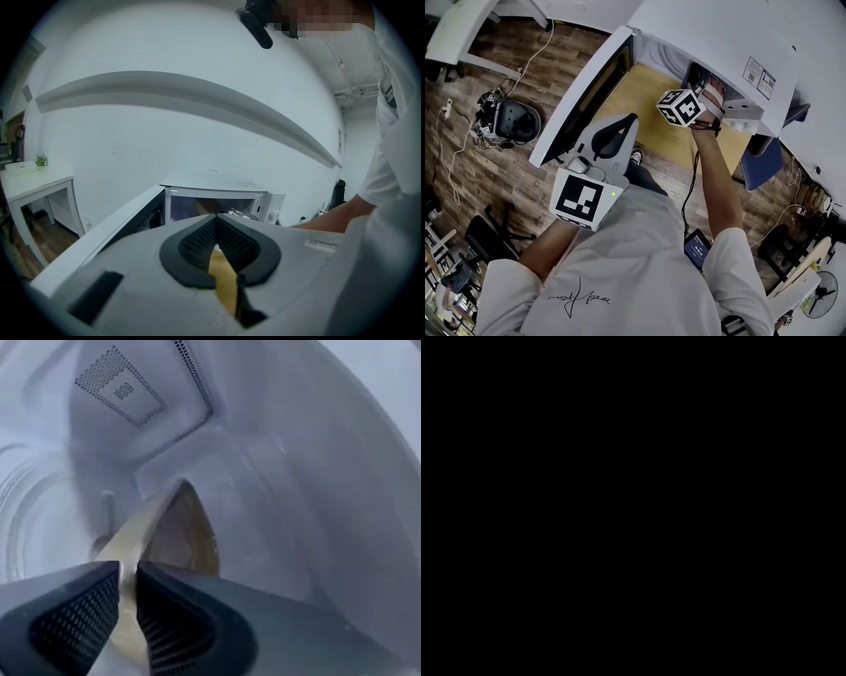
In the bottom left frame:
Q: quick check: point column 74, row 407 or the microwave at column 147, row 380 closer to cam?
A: point column 74, row 407
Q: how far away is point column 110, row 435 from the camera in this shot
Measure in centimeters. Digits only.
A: 25.0
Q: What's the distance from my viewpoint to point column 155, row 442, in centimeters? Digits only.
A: 31.6
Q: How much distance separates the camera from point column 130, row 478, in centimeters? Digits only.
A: 31.1
